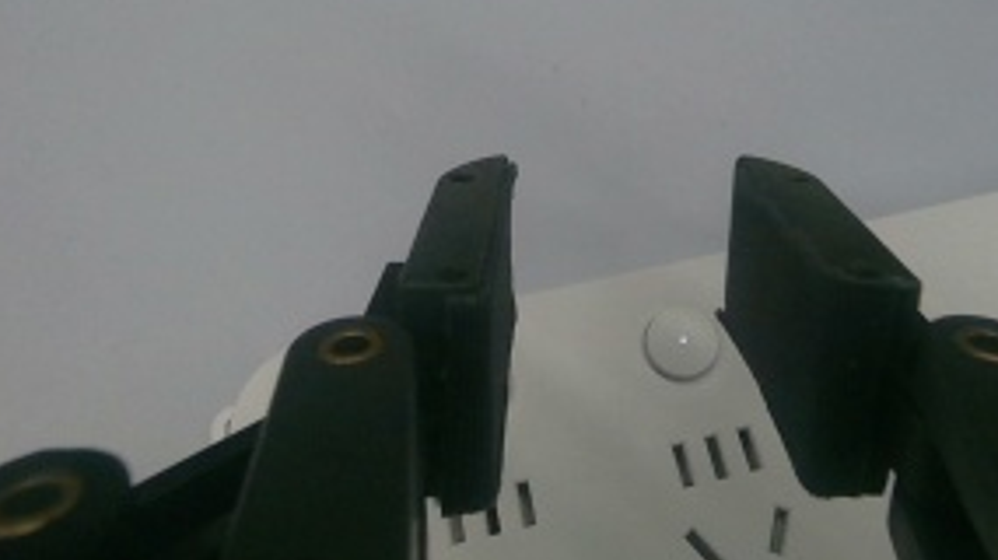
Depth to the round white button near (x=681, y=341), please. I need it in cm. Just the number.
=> 14.9
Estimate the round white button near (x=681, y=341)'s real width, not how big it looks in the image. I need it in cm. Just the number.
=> 1.4
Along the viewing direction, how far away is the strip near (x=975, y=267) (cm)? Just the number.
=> 15.6
